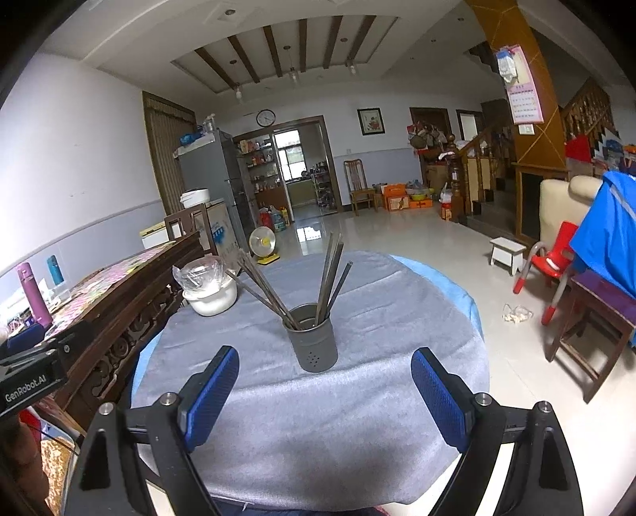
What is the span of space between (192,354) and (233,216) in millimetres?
2582

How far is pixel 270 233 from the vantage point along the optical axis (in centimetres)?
273.3

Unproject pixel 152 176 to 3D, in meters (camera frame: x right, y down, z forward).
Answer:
(-1.772, -1.091, 1.944)

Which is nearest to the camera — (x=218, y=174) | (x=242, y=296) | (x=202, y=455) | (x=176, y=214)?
(x=202, y=455)

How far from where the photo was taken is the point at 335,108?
3.700 m

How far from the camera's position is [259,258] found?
9.624ft

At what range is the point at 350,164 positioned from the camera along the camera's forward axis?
4169mm

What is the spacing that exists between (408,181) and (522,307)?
3.883m

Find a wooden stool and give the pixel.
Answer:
(588, 314)

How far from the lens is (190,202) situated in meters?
2.139

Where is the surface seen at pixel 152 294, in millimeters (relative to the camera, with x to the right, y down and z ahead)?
(-561, 48, 674)

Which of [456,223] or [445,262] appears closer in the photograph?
[445,262]

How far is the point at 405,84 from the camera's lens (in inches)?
135.76

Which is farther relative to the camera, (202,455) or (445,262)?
(445,262)

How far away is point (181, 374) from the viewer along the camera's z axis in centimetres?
45.0

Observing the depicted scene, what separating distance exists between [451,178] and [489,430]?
3.403 metres

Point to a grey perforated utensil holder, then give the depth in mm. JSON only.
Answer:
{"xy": [314, 337], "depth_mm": 375}

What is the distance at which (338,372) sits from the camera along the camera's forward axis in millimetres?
397

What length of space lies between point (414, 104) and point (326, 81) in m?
1.806
